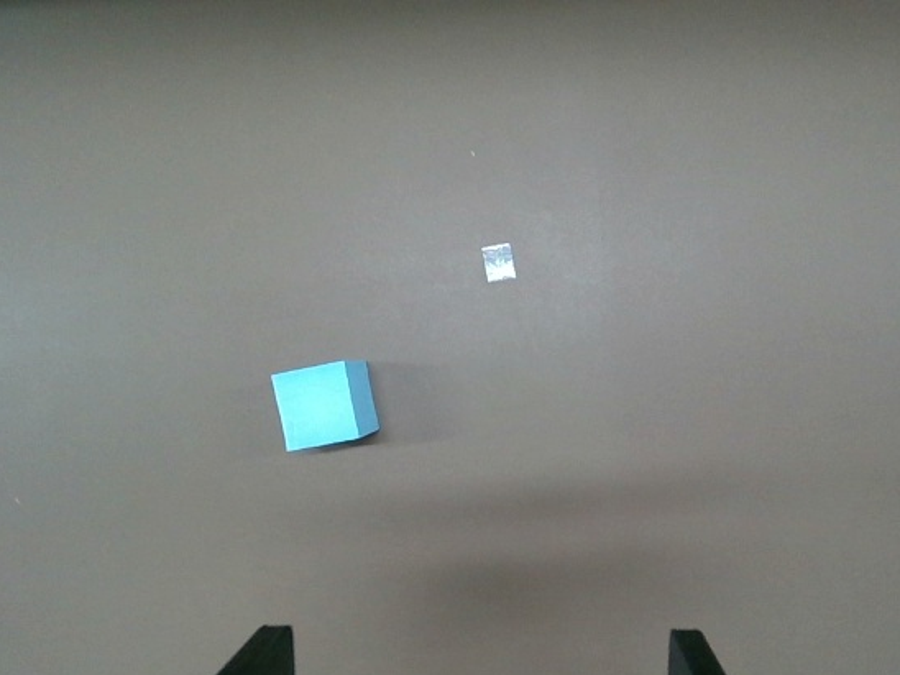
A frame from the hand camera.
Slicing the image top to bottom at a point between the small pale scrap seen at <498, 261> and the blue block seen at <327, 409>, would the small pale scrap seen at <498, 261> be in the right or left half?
right
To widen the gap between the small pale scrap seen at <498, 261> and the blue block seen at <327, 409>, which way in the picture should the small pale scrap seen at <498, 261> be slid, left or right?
right
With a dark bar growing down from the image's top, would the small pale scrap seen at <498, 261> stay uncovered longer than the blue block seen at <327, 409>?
no
